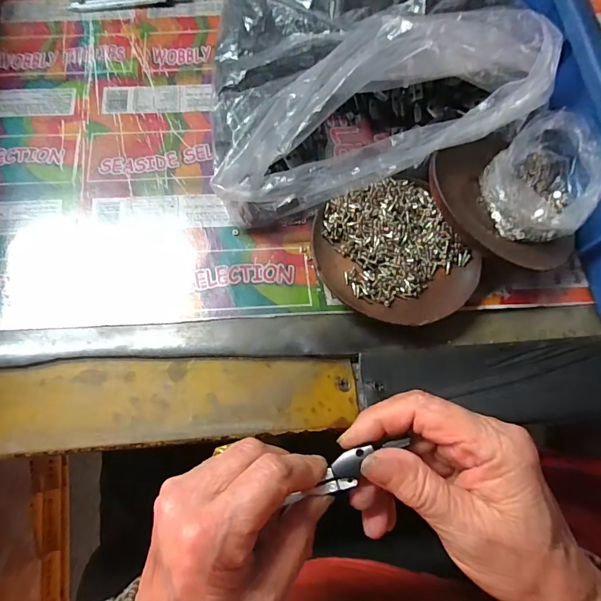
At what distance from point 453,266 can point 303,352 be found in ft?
0.407

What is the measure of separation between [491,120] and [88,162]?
305 mm

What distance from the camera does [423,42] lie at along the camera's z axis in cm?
30.1

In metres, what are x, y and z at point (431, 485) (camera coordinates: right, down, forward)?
(0.057, 0.084, 0.191)

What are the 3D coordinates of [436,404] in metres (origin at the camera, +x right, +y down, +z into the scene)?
(0.063, 0.050, 0.200)

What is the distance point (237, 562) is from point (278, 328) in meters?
0.144

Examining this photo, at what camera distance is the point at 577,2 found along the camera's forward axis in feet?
1.008

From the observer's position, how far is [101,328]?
0.853 ft

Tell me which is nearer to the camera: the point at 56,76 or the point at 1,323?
the point at 1,323

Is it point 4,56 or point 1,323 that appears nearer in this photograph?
point 1,323

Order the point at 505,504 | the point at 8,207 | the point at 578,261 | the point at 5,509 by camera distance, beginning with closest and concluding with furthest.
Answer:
the point at 505,504 → the point at 8,207 → the point at 578,261 → the point at 5,509

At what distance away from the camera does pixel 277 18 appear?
0.341m

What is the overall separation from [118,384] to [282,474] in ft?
0.447

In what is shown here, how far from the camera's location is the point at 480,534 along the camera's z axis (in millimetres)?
182

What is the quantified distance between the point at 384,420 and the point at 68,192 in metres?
0.280

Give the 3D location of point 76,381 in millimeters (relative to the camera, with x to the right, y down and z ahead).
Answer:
(-149, 54, 248)

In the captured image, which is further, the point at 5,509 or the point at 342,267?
the point at 5,509

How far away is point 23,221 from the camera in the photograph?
0.920ft

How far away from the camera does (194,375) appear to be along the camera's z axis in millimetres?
260

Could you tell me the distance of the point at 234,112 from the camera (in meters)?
0.311

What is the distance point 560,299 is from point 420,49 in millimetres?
206

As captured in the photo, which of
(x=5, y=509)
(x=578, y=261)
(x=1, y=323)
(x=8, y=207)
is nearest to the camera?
(x=1, y=323)

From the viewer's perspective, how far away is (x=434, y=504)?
0.619 ft
